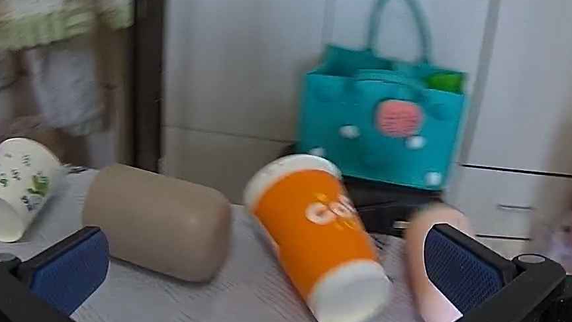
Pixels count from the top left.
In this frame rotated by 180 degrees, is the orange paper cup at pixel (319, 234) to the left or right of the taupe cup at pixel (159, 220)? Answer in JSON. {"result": "left"}
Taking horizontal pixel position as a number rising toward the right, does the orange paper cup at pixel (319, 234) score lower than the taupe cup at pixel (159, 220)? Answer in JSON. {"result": "no"}
